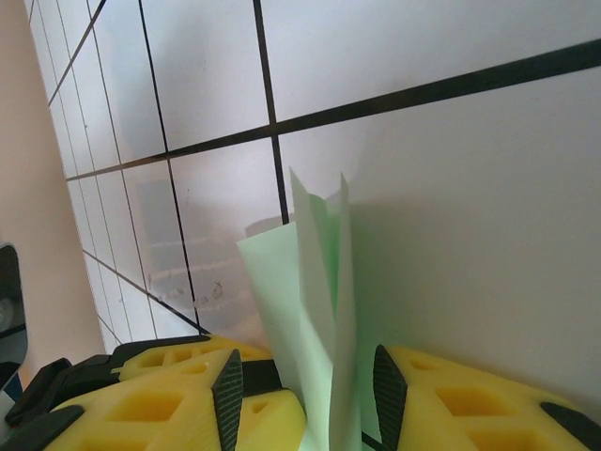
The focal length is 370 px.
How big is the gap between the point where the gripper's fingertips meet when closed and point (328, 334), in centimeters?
1.3

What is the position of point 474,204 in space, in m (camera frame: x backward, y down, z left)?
(-0.075, -0.005, -0.036)

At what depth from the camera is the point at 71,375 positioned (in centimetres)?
14.2

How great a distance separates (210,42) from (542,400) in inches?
5.80

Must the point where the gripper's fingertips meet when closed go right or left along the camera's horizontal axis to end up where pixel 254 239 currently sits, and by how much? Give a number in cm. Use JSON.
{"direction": "left", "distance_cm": 1.9}

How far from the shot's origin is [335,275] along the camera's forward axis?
0.105 m

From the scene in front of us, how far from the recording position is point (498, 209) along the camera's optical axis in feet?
0.235

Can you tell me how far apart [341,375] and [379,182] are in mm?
53

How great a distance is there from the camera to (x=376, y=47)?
85 mm

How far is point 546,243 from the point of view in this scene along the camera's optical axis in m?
0.066

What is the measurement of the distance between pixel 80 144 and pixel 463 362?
416mm

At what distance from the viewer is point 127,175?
0.881 ft

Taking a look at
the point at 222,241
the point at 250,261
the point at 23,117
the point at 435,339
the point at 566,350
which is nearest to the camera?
the point at 566,350

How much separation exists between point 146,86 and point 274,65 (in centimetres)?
12.1

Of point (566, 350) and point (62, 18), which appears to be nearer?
point (566, 350)

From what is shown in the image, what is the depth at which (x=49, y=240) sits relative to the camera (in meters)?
0.532

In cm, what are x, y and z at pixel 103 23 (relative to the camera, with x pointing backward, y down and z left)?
(-23.8, -13.4, 12.7)

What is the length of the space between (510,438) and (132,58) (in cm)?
23.7

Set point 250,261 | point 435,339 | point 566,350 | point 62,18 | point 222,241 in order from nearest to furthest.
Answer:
1. point 566,350
2. point 435,339
3. point 250,261
4. point 222,241
5. point 62,18

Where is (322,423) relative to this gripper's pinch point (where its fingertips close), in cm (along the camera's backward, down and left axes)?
(-2.6, 2.8, -0.5)

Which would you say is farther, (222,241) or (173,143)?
(173,143)

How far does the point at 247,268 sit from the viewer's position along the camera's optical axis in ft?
0.477

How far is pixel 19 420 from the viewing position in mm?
131

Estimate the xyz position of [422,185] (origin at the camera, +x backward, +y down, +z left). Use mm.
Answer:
(-84, -10, -28)

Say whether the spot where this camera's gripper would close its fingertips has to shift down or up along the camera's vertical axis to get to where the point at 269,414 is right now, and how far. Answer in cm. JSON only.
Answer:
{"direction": "down", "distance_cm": 2.4}

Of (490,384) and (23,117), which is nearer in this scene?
(490,384)
